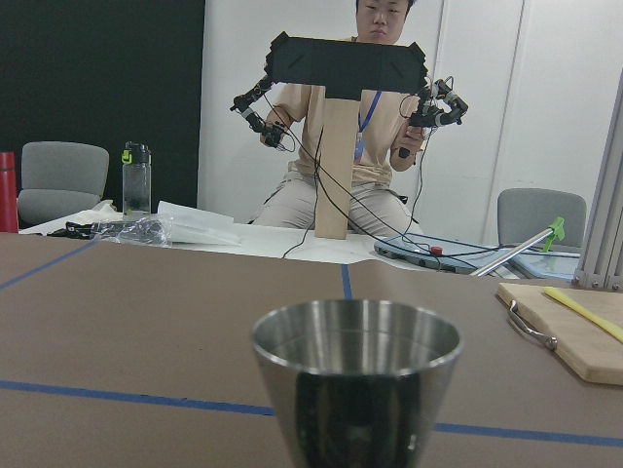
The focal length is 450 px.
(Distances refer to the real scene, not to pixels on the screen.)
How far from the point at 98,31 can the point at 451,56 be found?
184.5 centimetres

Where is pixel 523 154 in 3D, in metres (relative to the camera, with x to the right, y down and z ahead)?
(1.200, -0.466, 2.573)

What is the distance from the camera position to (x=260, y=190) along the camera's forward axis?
102.49 inches

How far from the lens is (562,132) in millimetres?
2550

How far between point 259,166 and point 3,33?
144.7 centimetres

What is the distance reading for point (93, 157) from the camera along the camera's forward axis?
228.6 cm

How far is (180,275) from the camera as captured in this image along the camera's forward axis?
0.61 m

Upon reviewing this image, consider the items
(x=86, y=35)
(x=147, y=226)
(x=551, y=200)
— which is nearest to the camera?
(x=147, y=226)

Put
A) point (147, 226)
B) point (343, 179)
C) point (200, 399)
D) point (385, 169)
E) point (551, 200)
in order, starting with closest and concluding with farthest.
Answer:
point (200, 399), point (147, 226), point (343, 179), point (385, 169), point (551, 200)

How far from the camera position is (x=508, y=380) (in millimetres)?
408

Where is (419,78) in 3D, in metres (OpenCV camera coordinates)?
(0.290, -0.427, 1.225)

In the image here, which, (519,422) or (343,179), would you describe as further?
(343,179)

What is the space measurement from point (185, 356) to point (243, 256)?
320mm

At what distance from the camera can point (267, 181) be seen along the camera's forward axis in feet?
8.51

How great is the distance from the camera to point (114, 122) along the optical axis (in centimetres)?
239.3

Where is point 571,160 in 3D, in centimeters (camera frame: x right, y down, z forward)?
(148.8, -43.6, 258.7)

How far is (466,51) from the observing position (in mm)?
2442

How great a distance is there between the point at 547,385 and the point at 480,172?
93.20 inches

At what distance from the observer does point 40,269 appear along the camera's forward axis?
0.58 m

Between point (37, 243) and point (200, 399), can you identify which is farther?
point (37, 243)

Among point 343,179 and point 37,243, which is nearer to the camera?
point 37,243

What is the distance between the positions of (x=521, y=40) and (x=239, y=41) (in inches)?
59.48

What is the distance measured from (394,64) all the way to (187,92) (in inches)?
58.48
